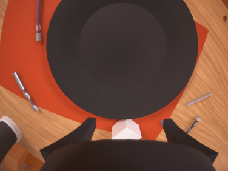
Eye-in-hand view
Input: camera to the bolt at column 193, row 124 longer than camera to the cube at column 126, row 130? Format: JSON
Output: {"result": true}
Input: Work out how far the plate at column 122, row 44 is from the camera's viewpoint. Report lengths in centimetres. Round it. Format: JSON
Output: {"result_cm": 19}
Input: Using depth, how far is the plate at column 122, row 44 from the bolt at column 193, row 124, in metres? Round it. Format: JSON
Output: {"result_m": 0.24}
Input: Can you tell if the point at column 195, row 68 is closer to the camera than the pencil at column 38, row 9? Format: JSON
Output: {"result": false}
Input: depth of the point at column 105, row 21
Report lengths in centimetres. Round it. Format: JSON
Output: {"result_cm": 18}
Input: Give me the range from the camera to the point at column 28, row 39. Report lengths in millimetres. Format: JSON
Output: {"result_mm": 194}
